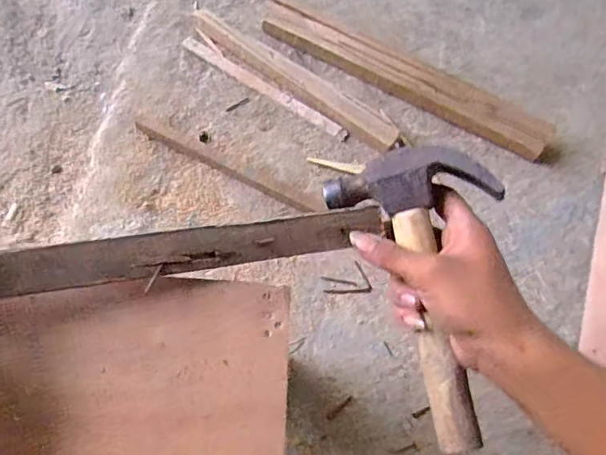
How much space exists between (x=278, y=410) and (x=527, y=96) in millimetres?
627

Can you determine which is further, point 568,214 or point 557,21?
point 557,21

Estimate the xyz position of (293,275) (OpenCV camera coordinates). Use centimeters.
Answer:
(-1.2, 5.7, 60.2)

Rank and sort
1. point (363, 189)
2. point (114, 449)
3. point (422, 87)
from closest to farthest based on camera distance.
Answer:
point (114, 449) → point (363, 189) → point (422, 87)

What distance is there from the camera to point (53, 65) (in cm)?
70.8

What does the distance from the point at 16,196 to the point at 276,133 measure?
1.118 ft

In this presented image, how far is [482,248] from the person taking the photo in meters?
0.348

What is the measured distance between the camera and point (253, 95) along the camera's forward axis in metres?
0.700

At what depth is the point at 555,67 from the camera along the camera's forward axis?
0.777 metres

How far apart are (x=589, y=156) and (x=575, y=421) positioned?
1.610ft

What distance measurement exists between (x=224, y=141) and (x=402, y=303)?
38.0 centimetres

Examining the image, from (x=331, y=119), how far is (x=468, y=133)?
186mm

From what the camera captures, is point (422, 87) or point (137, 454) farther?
point (422, 87)

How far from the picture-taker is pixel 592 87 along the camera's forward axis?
2.497ft

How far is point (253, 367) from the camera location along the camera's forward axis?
1.109ft

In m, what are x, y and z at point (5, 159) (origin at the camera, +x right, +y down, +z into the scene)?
(-0.386, -0.088, 0.640)

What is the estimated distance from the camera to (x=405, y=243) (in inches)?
14.93

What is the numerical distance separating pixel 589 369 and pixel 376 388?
0.291m

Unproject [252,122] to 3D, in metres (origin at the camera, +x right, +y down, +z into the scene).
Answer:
(-0.068, -0.141, 0.684)

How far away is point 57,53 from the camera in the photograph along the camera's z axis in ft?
2.348

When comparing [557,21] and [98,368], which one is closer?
[98,368]

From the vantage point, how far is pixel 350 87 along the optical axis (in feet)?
2.403

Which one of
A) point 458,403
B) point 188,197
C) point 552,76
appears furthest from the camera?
point 552,76
